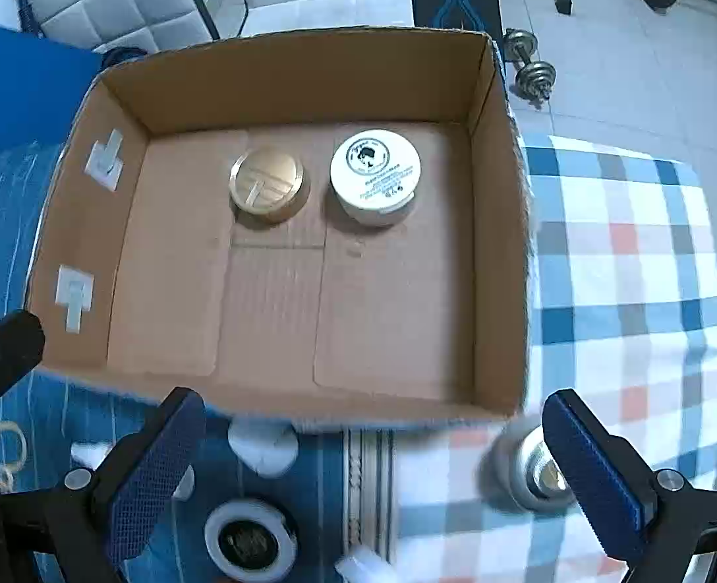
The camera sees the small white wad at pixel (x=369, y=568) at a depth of 255 mm.
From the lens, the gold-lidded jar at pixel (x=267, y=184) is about 316 mm away.
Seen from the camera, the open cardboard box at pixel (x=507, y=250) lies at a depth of 230 mm.
